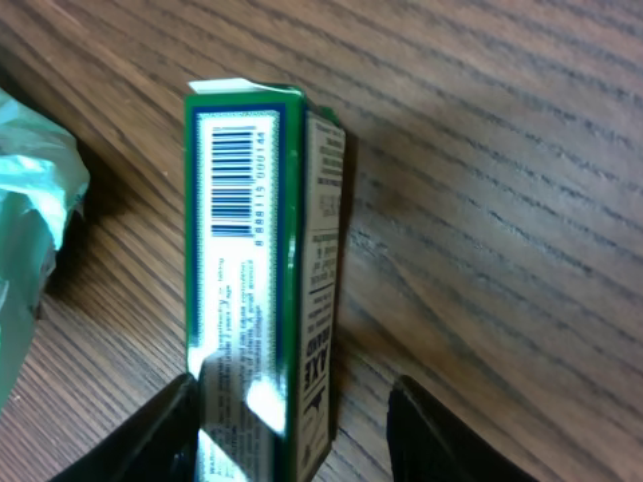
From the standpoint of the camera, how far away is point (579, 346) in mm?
110

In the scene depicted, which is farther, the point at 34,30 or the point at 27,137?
the point at 34,30

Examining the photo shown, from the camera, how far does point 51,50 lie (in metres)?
0.133

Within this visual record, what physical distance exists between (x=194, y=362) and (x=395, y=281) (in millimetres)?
55

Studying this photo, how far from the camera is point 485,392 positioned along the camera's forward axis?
0.377ft

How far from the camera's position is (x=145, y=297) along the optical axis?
133mm

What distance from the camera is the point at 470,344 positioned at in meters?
0.115

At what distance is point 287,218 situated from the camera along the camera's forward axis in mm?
89

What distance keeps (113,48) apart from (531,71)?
0.388 feet

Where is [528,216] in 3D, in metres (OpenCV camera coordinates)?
(0.051, -0.006, 0.110)

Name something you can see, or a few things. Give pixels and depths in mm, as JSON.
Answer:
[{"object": "slim green box", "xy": [256, 241], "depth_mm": 90}]

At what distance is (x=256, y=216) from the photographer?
0.090m

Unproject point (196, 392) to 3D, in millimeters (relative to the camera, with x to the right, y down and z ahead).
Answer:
(-27, 32, 91)

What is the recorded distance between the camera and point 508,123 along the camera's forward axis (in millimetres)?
110

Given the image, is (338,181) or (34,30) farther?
(34,30)

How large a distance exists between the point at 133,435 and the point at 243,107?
0.063 m

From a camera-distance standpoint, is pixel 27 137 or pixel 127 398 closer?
pixel 27 137

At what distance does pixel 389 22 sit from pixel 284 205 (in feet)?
0.199
